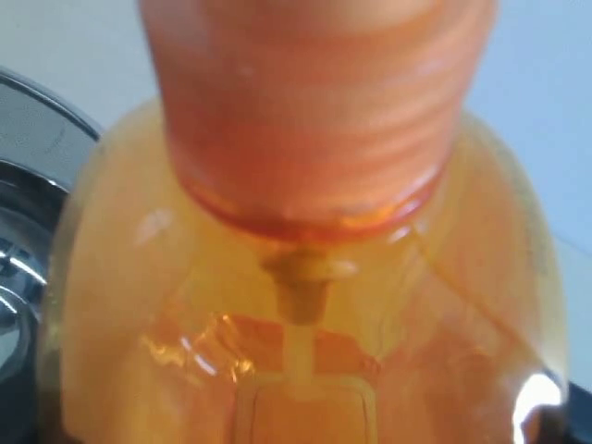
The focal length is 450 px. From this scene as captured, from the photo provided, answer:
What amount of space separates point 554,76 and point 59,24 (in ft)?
1.249

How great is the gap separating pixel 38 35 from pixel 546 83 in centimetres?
38.7

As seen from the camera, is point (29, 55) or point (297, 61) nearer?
point (29, 55)

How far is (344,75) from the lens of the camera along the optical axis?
1.618ft

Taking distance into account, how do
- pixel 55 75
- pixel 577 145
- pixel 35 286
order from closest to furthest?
pixel 35 286 < pixel 55 75 < pixel 577 145

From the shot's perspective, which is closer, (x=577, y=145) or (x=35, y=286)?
(x=35, y=286)

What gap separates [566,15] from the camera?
0.322 metres

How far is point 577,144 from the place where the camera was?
40.3 centimetres

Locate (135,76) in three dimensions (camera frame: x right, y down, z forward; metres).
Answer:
(-0.118, -0.092, 0.338)

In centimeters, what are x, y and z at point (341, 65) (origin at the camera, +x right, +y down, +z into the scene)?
(5.0, -14.6, 49.2)

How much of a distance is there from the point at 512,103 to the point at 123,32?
326mm

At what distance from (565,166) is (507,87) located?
0.334 ft

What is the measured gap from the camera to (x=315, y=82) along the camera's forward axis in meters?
0.492

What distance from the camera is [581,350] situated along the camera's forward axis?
1.193 ft

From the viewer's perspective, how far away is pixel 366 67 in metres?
0.494

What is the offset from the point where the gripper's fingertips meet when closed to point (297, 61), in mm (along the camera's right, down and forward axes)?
(3, -182, 370)

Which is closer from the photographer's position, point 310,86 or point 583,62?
point 583,62

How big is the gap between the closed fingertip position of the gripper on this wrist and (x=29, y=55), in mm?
288

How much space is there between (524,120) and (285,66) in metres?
0.240

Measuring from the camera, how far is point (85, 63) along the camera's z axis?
324mm

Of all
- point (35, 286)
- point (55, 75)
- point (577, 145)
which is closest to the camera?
point (35, 286)

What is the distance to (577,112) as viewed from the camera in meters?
0.383

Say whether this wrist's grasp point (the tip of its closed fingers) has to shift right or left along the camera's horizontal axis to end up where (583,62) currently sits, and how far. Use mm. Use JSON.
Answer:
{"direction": "right", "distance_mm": 220}

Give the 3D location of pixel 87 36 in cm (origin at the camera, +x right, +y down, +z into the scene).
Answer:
(-15.4, -12.2, 34.0)

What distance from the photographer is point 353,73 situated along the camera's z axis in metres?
0.494

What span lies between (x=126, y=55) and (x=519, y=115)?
1.080 feet
